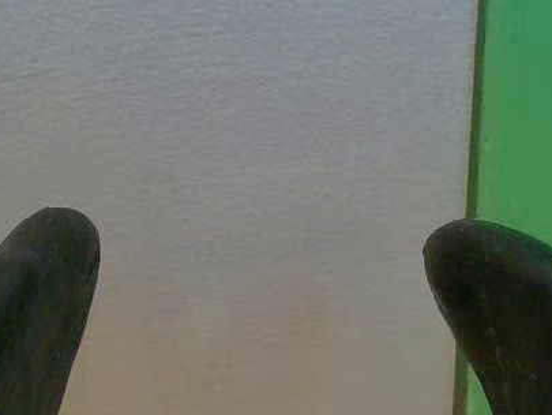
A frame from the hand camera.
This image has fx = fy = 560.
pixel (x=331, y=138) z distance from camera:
19.9 centimeters.
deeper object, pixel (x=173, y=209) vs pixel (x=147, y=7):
Pixel (x=173, y=209).
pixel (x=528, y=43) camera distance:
19.8 centimeters.
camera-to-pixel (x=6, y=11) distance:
16.0 centimeters.
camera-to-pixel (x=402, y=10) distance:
18.2 centimeters.
